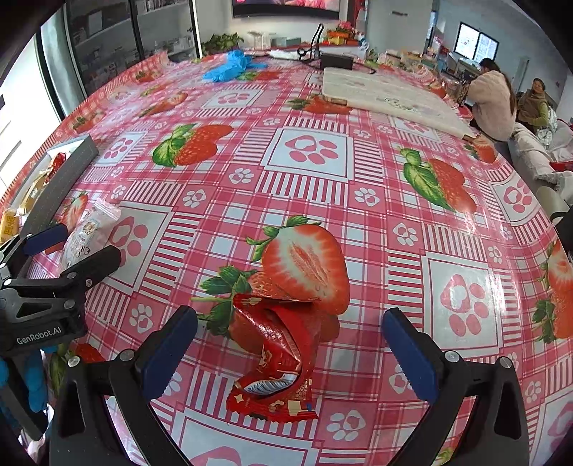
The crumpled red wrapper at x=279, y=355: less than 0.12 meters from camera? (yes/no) yes
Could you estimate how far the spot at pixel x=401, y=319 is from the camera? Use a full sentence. The distance between the lens and the spot at pixel x=401, y=319 is 0.090 meters.
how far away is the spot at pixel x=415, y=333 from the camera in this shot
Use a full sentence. From the viewpoint of this photo, the spot at pixel x=415, y=333 is 0.078 meters away.
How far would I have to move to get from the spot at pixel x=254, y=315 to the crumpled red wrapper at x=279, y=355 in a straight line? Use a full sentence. The crumpled red wrapper at x=279, y=355 lies at a distance from the spot at pixel x=254, y=315 of about 0.019 meters.
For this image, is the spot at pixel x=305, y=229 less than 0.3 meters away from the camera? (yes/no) yes
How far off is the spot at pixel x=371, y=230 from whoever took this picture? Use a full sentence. From where the picture was taken, the spot at pixel x=371, y=230 is about 0.139 meters away.
